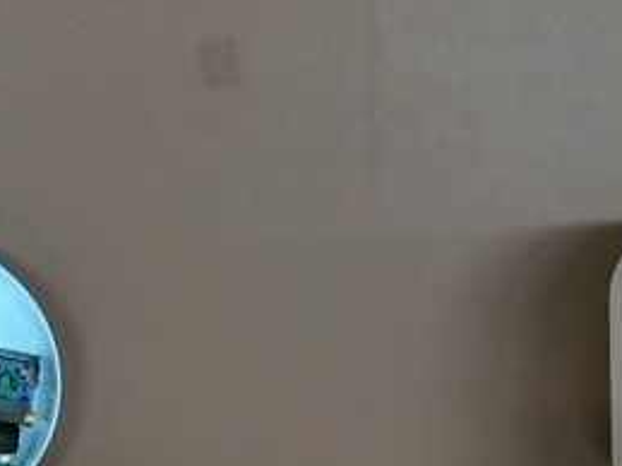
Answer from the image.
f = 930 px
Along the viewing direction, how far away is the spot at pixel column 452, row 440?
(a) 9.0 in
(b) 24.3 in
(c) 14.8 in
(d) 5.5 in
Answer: b
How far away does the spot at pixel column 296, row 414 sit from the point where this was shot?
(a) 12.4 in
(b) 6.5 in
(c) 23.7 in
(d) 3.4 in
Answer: c
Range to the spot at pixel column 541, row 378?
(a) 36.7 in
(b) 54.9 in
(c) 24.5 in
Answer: c
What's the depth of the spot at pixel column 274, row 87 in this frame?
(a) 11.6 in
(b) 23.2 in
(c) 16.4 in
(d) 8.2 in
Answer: b
